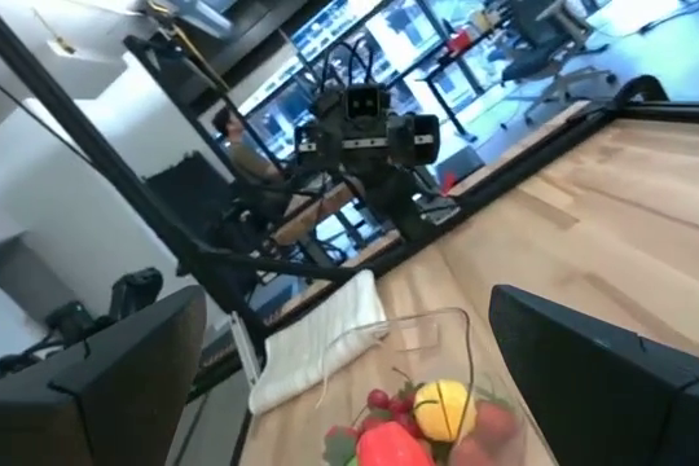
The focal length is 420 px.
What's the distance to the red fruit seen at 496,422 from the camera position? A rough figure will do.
34 centimeters.
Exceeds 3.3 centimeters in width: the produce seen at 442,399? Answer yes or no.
Yes.
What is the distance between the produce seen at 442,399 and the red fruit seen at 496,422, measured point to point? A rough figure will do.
5 centimeters.
